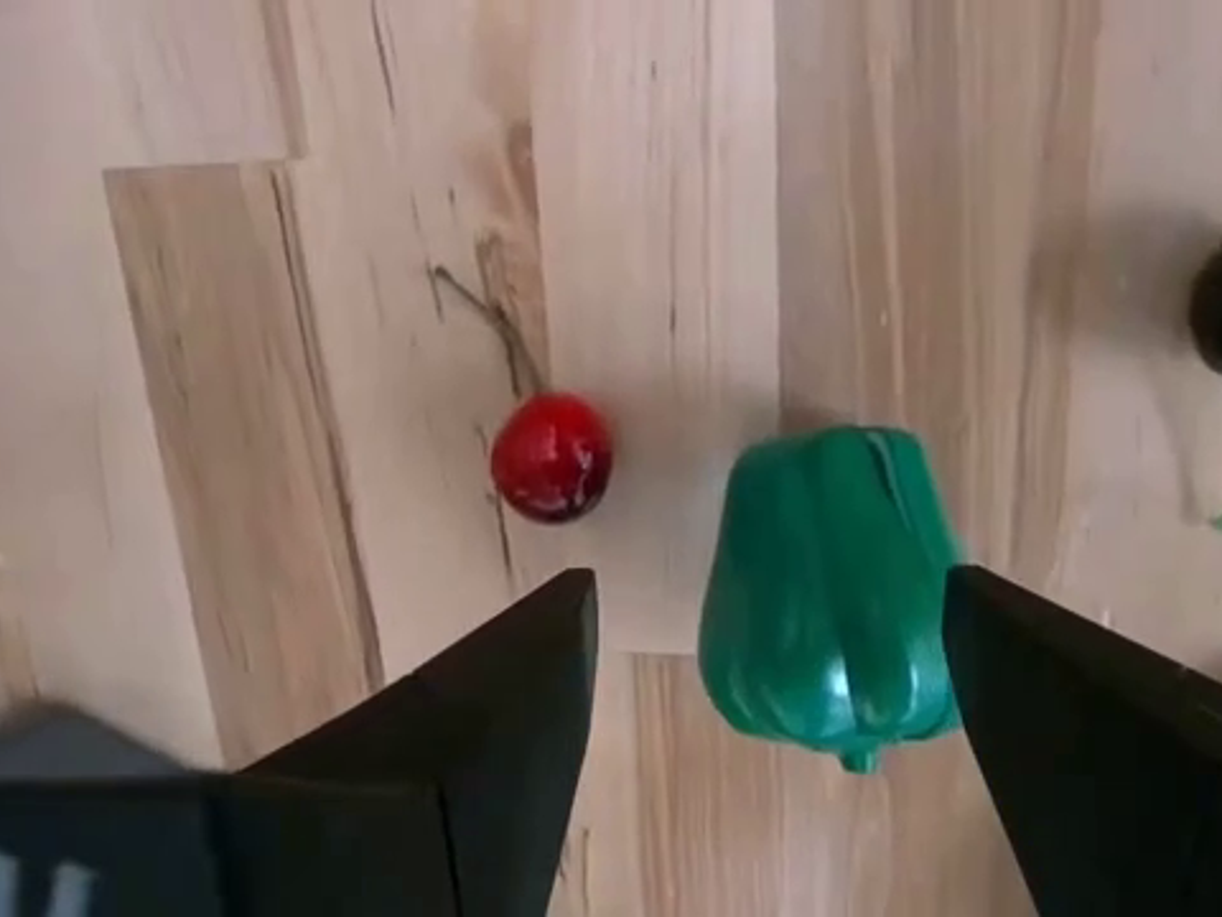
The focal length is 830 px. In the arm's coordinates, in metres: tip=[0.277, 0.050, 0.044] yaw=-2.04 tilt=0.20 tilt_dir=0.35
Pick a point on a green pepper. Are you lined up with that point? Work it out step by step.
Green pepper: pixel (833, 592)
Where the gripper would land: (789, 553)
Gap right in the picture ≈ 0.007 m
Gap up in the picture ≈ -0.004 m
Picture right, in the arm's axes = (cos(yaw), sin(yaw)) = (cos(-2.04), sin(-2.04)) = (-0.452, -0.892)
Picture up, in the arm's axes = (-sin(yaw), cos(yaw)) = (0.892, -0.452)
Move = gap right × picture right + gap up × picture up = 0.007 × (-0.452, -0.892) + (-0.004) × (0.892, -0.452) = (-0.007, -0.004) m
Target = tip + move = (0.277, 0.050) + (-0.007, -0.004) = (0.270, 0.046) m
Length of the move = √((-0.007)² + (-0.004)²) = 0.008 m
Lined up (within 0.02 m)? 0.008 < 0.02, so yes
